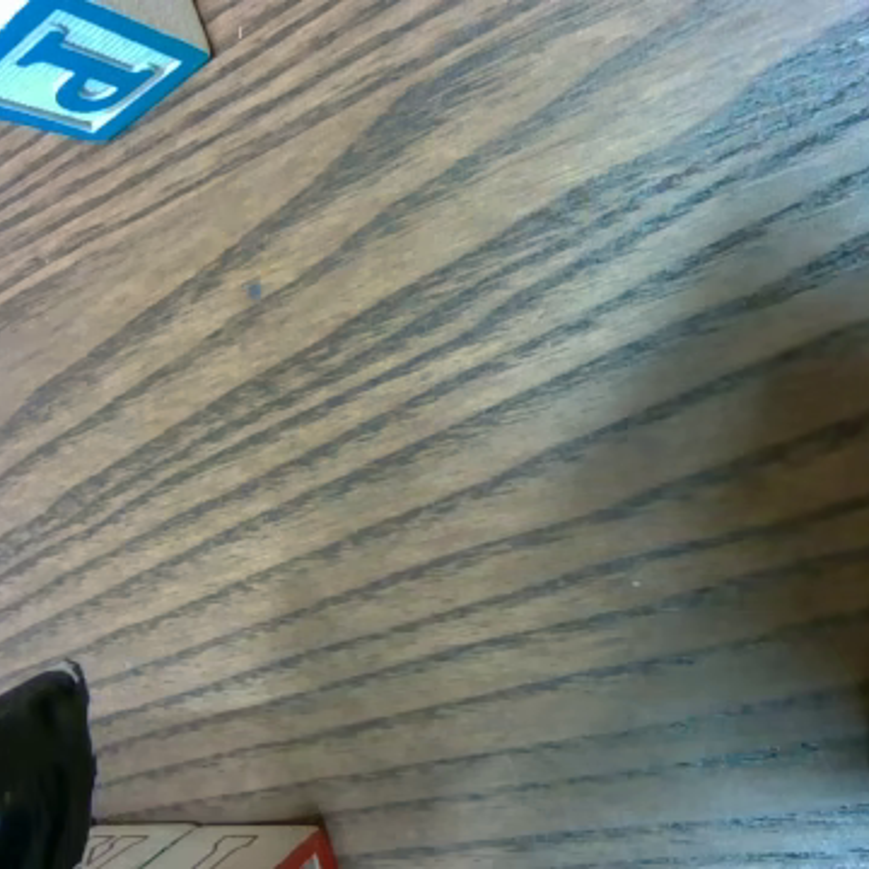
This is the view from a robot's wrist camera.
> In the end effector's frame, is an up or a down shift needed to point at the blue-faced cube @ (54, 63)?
Move the gripper up.
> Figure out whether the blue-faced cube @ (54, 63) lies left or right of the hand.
Pretty sure it's left.
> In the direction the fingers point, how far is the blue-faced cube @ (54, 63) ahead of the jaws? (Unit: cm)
Roughly 5.5 centimeters.
